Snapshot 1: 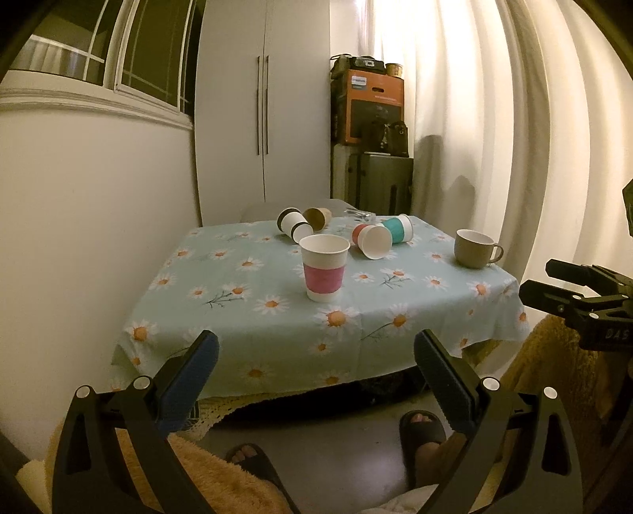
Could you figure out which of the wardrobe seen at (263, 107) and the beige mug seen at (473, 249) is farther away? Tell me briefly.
The wardrobe sits farther back.
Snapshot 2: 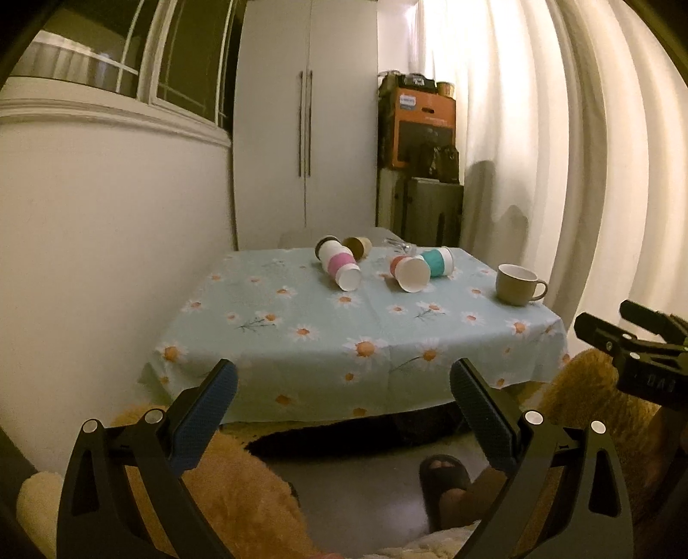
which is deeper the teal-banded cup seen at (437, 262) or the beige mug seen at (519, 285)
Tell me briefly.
Probably the teal-banded cup.
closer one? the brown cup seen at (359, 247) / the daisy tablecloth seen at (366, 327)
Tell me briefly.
I'd say the daisy tablecloth.
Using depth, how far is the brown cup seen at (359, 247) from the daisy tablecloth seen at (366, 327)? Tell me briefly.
Roughly 32.2cm in a straight line.
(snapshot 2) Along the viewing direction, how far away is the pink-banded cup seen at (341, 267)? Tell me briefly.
The depth is 54.5cm.
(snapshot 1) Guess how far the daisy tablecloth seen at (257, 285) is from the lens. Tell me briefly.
That's 42.5cm.
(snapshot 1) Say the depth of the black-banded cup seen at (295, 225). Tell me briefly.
I'd estimate 58.1cm.
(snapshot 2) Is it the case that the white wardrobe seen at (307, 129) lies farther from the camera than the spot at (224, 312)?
yes
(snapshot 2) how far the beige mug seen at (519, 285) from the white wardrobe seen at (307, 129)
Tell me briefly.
That's roughly 163.4cm.
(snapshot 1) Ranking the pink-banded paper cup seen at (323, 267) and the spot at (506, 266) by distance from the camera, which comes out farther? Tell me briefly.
The spot at (506, 266) is farther.
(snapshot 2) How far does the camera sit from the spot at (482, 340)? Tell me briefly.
The spot at (482, 340) sits about 40.8cm away.
